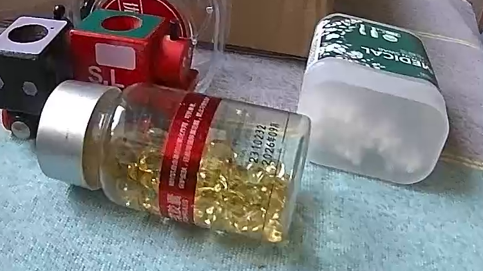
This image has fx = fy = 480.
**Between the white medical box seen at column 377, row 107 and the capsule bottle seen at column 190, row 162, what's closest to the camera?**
the capsule bottle

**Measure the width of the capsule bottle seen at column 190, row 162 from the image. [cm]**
4.2 centimeters

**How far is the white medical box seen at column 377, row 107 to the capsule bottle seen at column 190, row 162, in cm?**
8.3 centimeters

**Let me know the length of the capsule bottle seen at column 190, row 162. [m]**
0.090 meters

